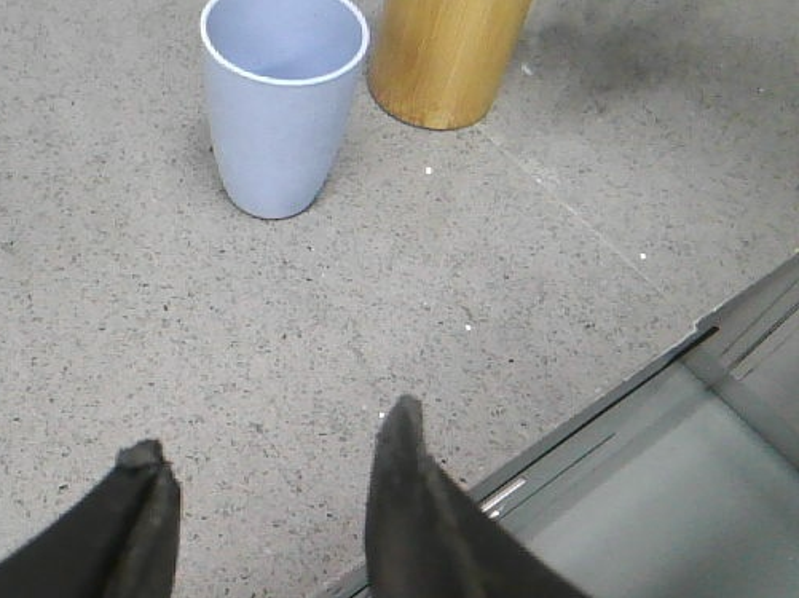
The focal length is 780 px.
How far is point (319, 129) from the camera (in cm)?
37.3
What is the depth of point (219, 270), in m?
0.41
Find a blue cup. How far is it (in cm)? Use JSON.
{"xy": [286, 40], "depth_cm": 40.5}
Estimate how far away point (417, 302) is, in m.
0.41
